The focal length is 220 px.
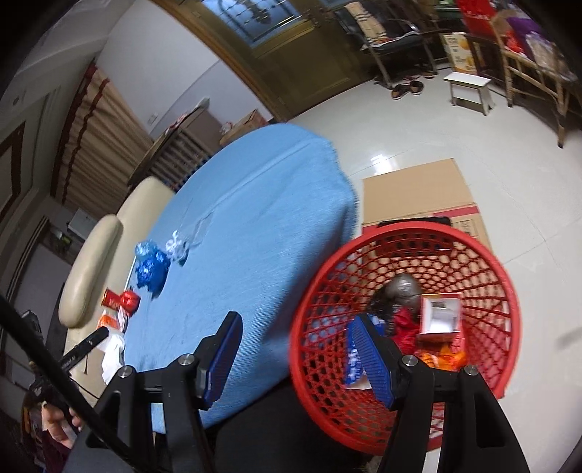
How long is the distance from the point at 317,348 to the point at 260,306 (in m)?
0.080

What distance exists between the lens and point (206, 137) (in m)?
1.919

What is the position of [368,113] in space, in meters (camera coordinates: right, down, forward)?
(0.588, -1.144, 1.456)

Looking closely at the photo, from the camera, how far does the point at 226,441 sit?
0.655 ft

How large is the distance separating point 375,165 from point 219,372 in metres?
1.285

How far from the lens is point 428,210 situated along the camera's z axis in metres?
0.349

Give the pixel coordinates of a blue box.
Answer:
[353,358]

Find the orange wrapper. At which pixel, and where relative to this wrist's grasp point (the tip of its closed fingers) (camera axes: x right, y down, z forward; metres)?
(442,358), offset (0.187, 0.094, 0.088)

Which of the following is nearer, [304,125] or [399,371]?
[399,371]

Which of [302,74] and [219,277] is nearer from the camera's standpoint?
[219,277]

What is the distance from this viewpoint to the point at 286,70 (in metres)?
1.786

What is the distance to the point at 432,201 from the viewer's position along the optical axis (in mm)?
350

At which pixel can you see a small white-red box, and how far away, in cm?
(440,317), 20.7 cm

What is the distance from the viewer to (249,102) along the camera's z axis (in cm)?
206.6

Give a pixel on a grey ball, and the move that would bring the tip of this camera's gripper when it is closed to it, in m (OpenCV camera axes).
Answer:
(402, 287), offset (0.136, 0.004, 0.130)

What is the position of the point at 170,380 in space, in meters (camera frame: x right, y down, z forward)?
(-0.044, 0.043, 0.060)

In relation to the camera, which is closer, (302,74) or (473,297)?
(473,297)

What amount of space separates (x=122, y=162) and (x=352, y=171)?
3195 mm

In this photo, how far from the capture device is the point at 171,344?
11.41 inches

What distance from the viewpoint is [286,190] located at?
299 mm

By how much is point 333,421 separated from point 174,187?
2649 millimetres
